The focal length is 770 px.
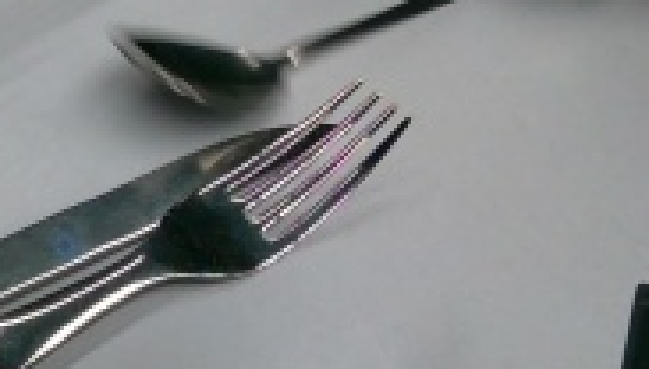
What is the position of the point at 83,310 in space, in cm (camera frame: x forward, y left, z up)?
(14.9, 4.9, -2.5)

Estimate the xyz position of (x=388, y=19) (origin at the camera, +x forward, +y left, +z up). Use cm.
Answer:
(24.8, -1.8, 5.0)

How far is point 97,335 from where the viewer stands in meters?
0.15

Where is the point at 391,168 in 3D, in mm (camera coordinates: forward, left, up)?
(202, -16, 4)

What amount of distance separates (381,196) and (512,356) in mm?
50

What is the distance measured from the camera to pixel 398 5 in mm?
256

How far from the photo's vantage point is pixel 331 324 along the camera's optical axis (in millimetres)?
164

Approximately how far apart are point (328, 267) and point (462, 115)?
72 millimetres

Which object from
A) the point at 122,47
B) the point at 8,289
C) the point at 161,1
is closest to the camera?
the point at 8,289

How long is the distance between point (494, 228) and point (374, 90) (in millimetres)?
54

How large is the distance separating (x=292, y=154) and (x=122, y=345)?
70 mm

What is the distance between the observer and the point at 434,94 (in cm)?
22.8

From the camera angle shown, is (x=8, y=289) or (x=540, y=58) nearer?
(x=8, y=289)

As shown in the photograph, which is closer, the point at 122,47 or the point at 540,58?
the point at 122,47

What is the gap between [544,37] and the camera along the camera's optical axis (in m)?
0.26

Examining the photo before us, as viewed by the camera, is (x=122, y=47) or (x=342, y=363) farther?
(x=122, y=47)

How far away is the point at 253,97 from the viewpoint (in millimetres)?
209

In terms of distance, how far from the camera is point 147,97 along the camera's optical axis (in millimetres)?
200

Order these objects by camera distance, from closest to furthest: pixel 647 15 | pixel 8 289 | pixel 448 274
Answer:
1. pixel 8 289
2. pixel 448 274
3. pixel 647 15

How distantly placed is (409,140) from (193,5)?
0.08 meters

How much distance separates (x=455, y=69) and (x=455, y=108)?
0.02 m

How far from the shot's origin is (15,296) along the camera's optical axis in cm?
14.7

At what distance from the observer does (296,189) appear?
18.8 centimetres
